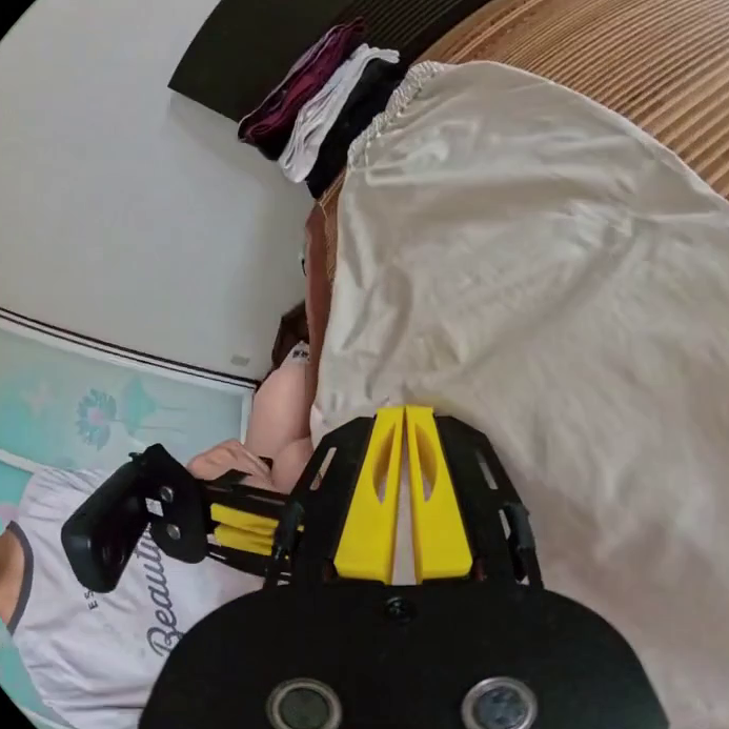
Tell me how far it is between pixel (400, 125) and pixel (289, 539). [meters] 0.366
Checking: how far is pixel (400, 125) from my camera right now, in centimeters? 26.4
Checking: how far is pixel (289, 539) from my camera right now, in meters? 0.065
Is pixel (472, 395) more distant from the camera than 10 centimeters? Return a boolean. true
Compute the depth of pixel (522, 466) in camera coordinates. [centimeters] 10.7
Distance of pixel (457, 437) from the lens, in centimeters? 9.2
